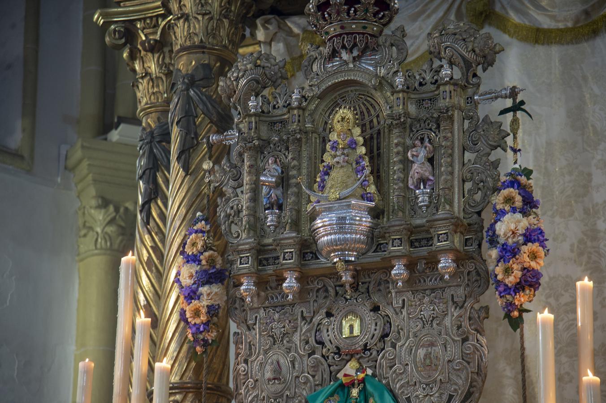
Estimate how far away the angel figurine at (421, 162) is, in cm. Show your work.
Opposite edges: (420, 138), (421, 188)
Actual size ≈ 26.0 cm
Apparent size = sqrt((421 - 420)^2 + (188 - 138)^2) = 50 px
Focal length ≈ 1090 px
Distance from the camera = focal length * actual size / apparent size = 1090 * 26.0 / 50 = 566.8 cm
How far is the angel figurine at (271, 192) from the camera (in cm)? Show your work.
Opposite edges: (272, 155), (272, 209)
Actual size ≈ 29.9 cm
Apparent size = 209 - 155 = 54 px
Distance from the camera = focal length * actual size / apparent size = 1090 * 29.9 / 54 = 603.5 cm
